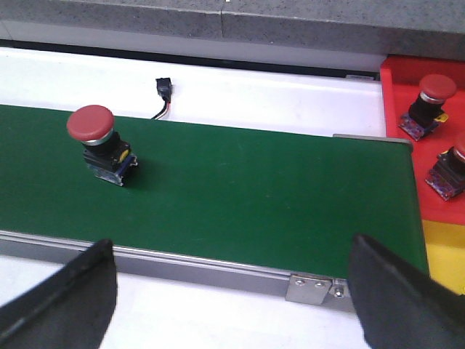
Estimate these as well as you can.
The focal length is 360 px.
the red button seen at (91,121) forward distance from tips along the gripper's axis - 18.4 centimetres
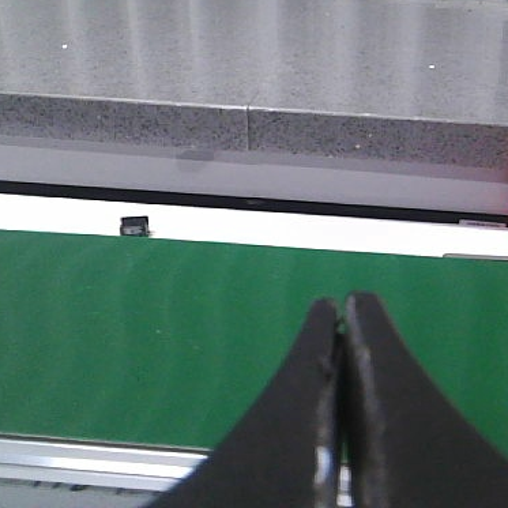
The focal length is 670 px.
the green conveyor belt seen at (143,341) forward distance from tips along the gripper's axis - 16.3 centimetres
